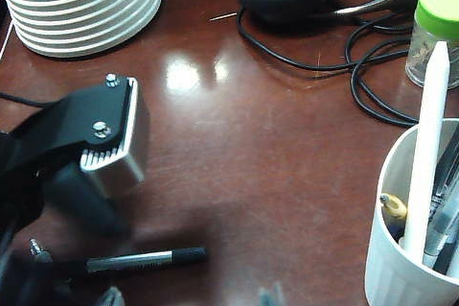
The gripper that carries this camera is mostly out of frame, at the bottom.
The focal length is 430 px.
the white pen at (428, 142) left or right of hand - Right
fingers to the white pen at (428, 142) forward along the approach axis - 120mm
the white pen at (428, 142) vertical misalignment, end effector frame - Down by 35mm
